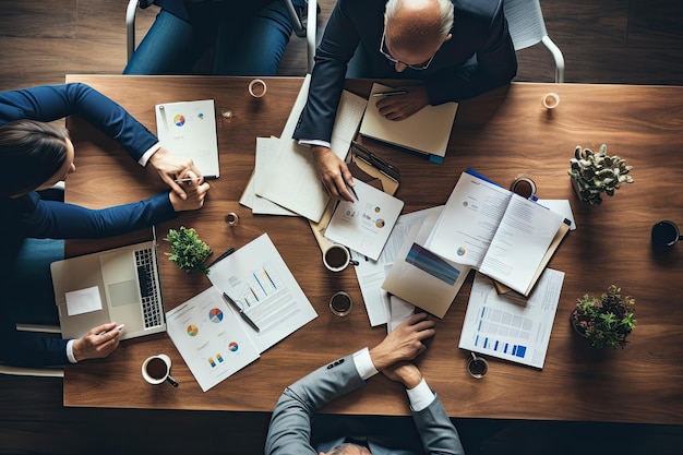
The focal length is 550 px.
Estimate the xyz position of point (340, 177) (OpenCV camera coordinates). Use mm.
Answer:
(-2, -156, 1703)

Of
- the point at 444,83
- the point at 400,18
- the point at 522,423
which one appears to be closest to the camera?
the point at 400,18

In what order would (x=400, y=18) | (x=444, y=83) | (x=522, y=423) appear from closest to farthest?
(x=400, y=18) < (x=444, y=83) < (x=522, y=423)

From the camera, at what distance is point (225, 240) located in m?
1.74

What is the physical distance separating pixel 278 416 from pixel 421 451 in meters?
0.50

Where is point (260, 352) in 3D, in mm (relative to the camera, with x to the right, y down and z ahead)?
(-251, 387, 1697)

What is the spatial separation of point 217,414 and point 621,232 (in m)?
1.72

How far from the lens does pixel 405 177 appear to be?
1.73 meters

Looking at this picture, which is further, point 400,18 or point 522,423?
point 522,423

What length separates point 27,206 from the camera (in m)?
1.67

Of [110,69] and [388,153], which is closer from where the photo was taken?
[388,153]

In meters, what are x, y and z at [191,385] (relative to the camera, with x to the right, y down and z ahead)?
(-0.46, 0.49, 1.69)

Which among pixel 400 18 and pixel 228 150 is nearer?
pixel 400 18

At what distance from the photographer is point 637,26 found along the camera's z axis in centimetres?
248

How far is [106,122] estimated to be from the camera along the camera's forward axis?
1.71 metres

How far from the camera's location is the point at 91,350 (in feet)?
5.45

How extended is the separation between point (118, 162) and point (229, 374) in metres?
0.76

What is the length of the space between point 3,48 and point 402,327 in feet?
7.41

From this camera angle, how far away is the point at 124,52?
8.27 feet

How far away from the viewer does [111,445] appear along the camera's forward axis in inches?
94.7

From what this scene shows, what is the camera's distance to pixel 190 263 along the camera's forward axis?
5.39ft

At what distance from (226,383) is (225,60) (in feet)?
3.82

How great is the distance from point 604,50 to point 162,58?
192 centimetres
